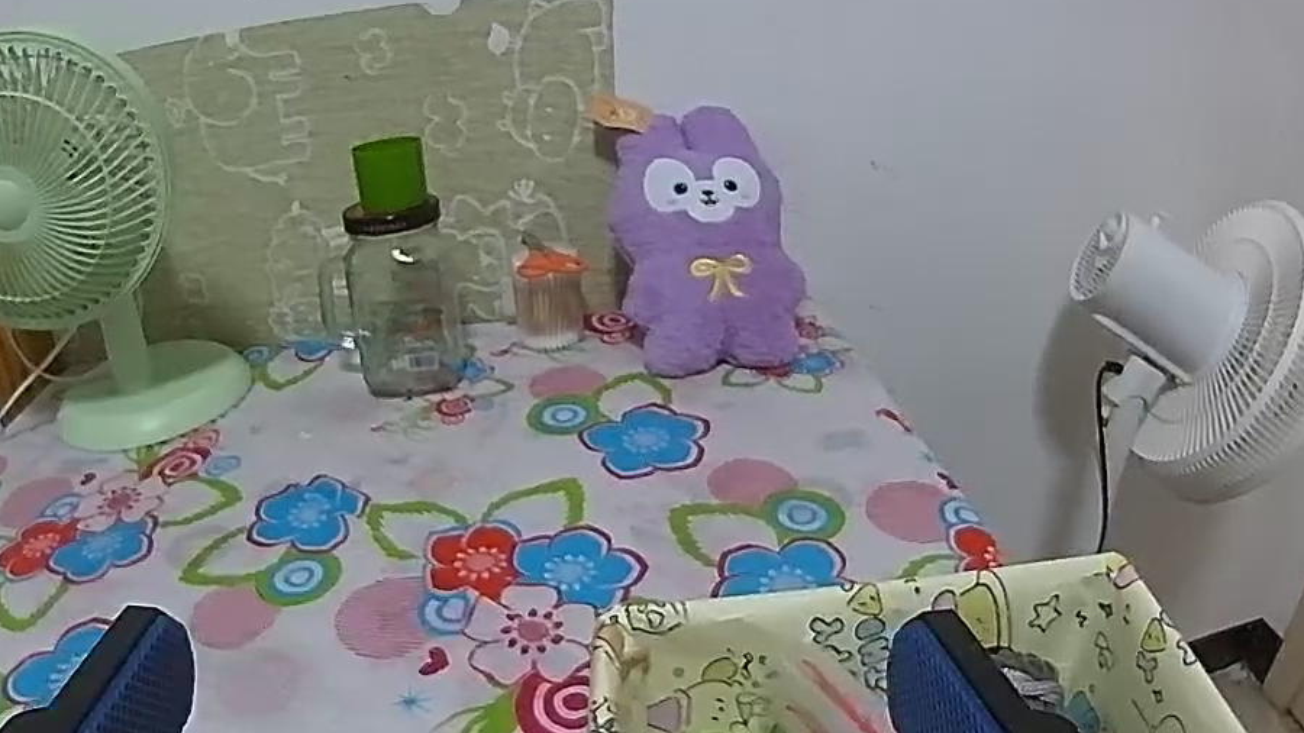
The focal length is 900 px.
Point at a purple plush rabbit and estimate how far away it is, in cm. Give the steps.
Pixel: (713, 245)
Opposite edges: (625, 257), (781, 233)
Size in the image = √((781 - 625)² + (257 - 233)²) = 158 px
Actual size ≈ 12.3 cm
Distance = focal length × actual size / size in the image = 900 × 12.3 / 158 = 70.1 cm
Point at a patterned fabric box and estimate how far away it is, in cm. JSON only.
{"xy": [1184, 681], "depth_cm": 21.5}
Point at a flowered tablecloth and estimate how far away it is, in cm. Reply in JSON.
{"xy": [399, 536], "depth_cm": 50.5}
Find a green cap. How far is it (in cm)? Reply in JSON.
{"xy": [389, 177], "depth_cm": 61.7}
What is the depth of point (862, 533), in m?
0.463
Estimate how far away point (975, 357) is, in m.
0.831
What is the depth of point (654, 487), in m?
0.530
